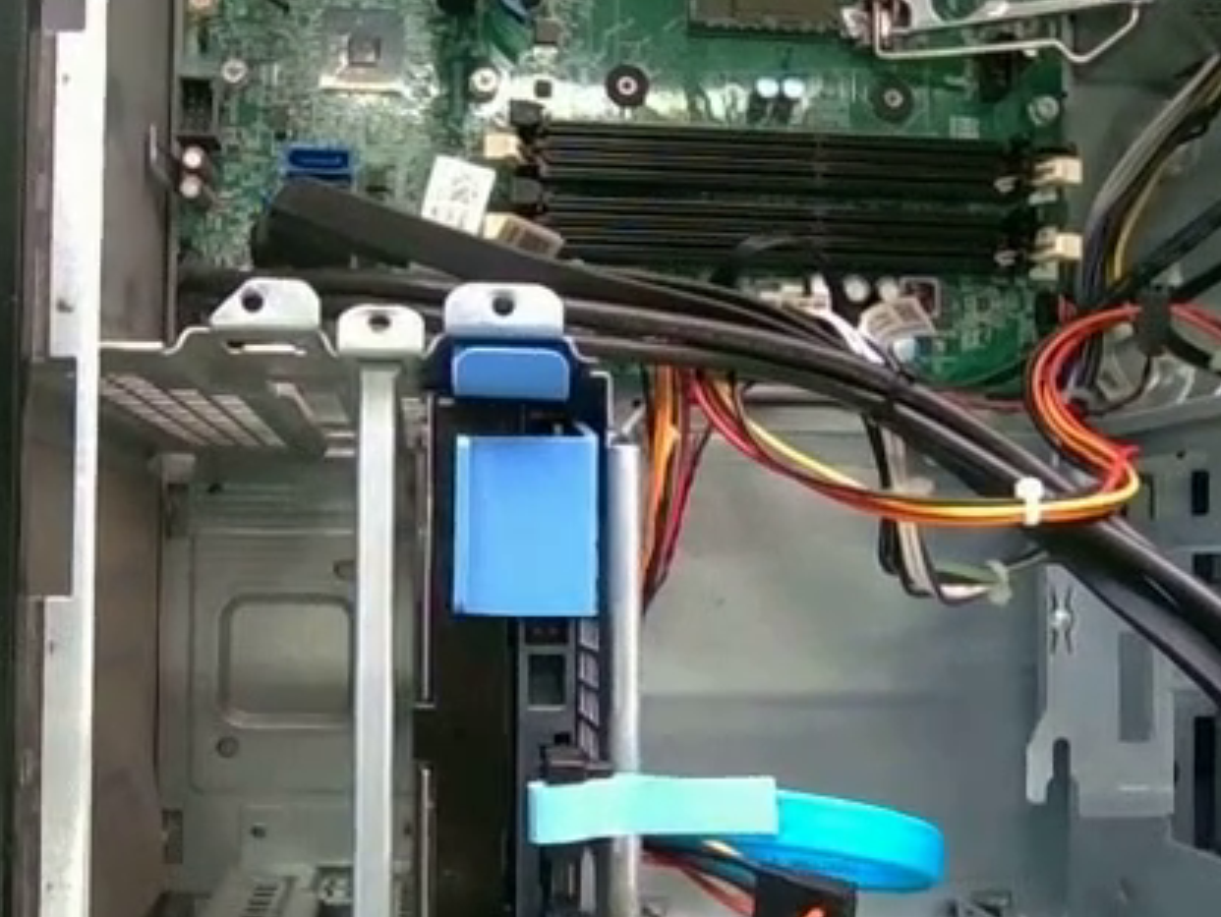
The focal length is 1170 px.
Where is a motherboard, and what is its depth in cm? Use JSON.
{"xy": [603, 7], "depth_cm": 31.8}
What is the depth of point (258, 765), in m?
0.318
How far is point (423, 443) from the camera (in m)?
0.178
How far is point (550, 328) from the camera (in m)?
0.171
